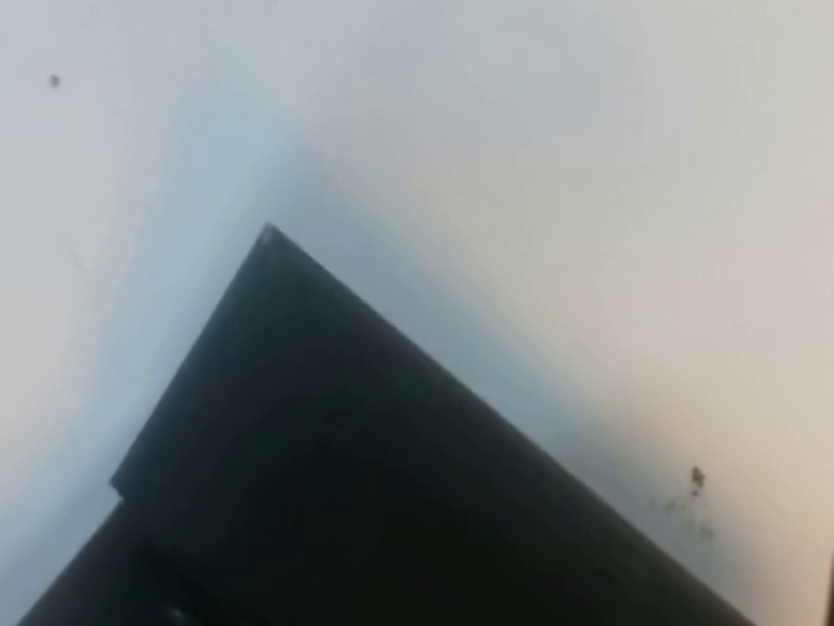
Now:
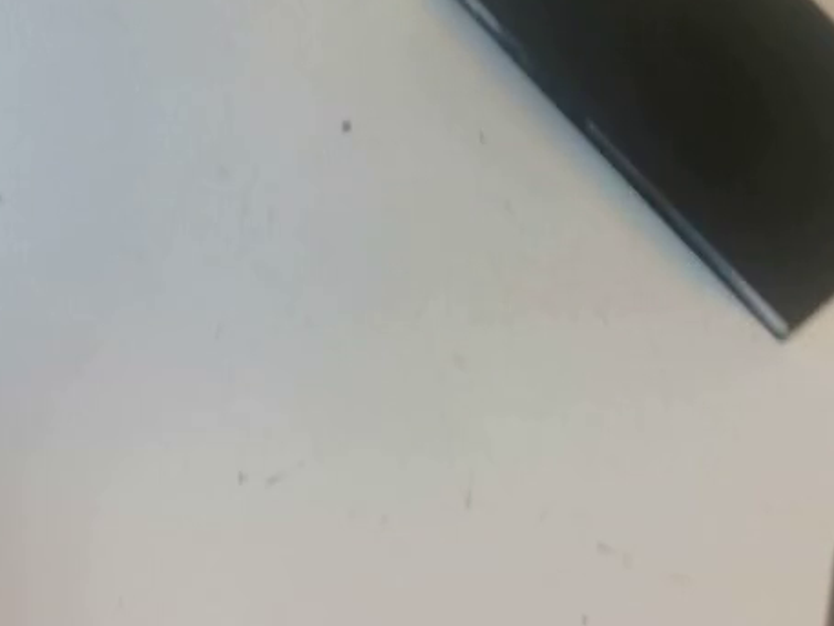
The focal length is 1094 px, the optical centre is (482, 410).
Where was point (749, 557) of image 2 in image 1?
out of view
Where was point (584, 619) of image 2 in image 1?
out of view
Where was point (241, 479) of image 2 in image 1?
out of view
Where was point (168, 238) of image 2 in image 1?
out of view
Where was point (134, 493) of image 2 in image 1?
out of view
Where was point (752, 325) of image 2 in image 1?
out of view
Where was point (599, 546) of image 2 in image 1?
out of view
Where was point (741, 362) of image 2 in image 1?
out of view
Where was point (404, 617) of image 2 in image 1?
out of view
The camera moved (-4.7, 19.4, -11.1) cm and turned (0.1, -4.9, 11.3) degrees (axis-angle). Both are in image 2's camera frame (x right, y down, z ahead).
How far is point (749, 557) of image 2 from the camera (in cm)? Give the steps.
In image 1: out of view, so can't triangulate
Depth by eye ≈ 34.5 cm
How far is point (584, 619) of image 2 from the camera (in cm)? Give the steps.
In image 1: out of view, so can't triangulate
Depth by eye ≈ 35.4 cm
